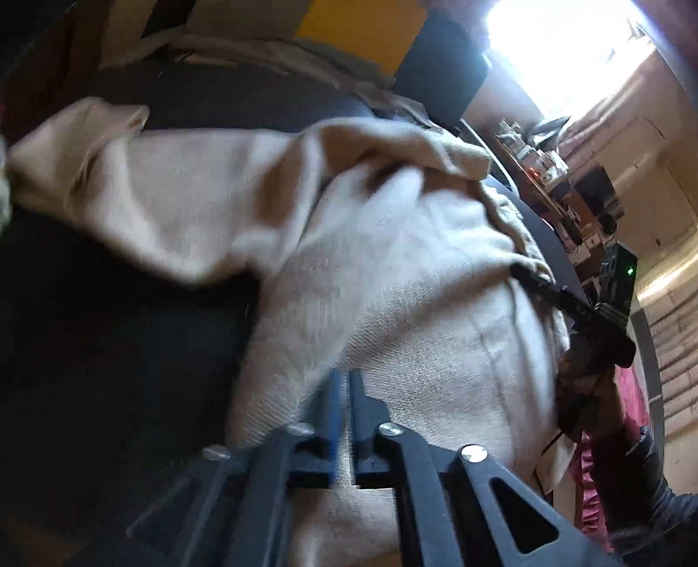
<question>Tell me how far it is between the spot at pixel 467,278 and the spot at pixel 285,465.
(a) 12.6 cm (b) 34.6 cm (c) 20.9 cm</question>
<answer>(c) 20.9 cm</answer>
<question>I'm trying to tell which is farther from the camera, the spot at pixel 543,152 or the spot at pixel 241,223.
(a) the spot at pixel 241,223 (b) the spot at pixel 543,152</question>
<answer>(b) the spot at pixel 543,152</answer>
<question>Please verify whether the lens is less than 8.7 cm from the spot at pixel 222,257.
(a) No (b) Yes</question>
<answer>(a) No</answer>
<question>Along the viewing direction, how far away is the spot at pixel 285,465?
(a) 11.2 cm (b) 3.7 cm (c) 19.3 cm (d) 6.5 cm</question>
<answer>(d) 6.5 cm</answer>
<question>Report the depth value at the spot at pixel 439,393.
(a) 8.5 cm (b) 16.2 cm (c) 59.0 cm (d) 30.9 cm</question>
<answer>(b) 16.2 cm</answer>
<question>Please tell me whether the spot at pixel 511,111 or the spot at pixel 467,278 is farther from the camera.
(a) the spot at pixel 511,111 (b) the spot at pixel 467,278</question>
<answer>(a) the spot at pixel 511,111</answer>
